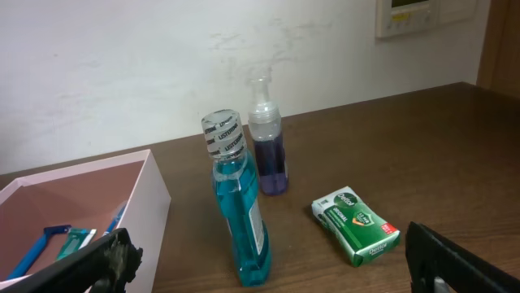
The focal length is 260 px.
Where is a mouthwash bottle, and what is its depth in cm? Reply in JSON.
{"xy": [233, 174], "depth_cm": 21.3}
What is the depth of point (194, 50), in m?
0.545
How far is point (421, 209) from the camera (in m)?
0.320
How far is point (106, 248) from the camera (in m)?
0.082
